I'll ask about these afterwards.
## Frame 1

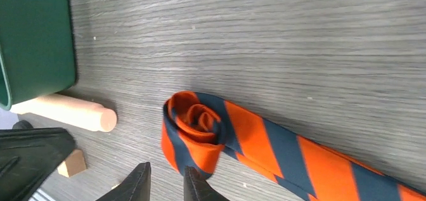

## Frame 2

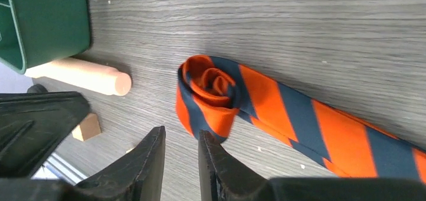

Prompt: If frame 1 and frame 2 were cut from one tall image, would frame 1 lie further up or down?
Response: Up.

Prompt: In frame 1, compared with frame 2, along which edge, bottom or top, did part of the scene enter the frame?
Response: Top.

